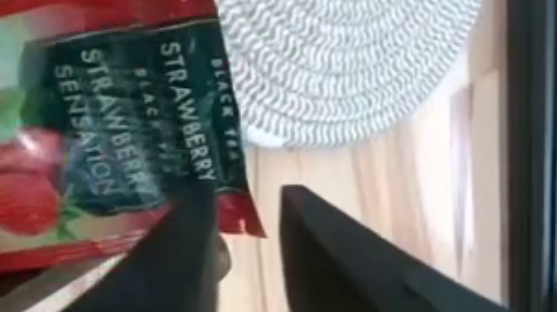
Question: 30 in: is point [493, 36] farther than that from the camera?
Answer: No.

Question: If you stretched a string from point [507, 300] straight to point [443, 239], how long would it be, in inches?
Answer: 3.7

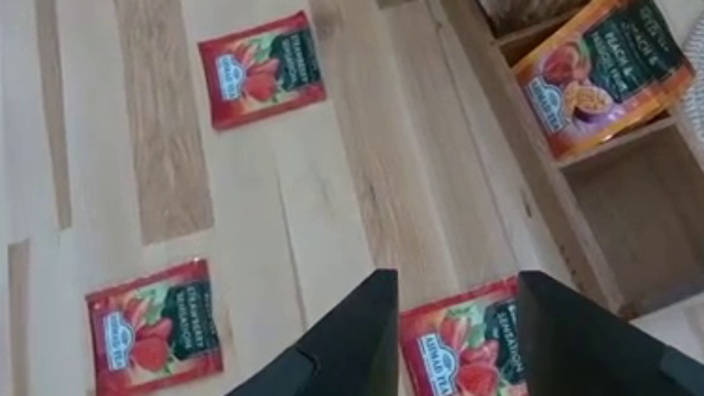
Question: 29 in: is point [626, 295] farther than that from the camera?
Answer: No.

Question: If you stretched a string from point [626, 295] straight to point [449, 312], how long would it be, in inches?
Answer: 3.7

